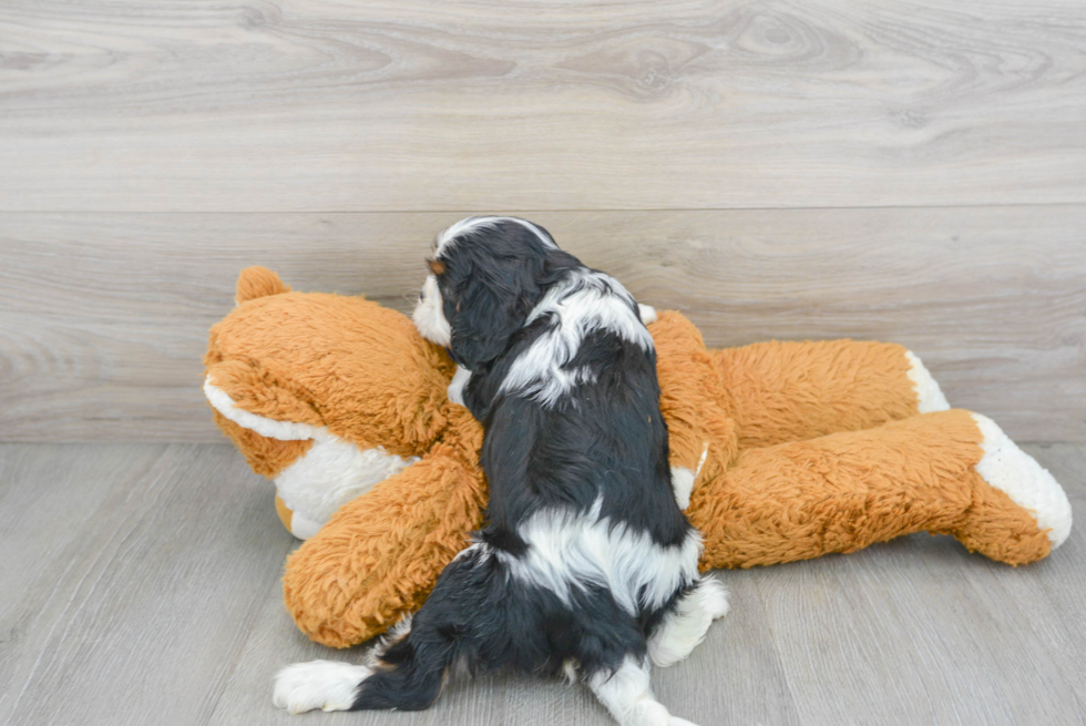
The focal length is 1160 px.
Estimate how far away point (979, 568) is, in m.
0.823
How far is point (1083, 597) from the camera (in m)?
0.793
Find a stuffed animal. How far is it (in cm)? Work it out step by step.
Location: (716, 407)
Edges: (217, 420), (1048, 473)
Size in the image = sqrt((1048 - 217)^2 + (473 - 420)^2) = 833 px
Real size ≈ 57.0 cm
Depth = focal length * real size / size in the image = 1160 * 57.0 / 833 = 79.4 cm
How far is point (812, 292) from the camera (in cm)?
93.3
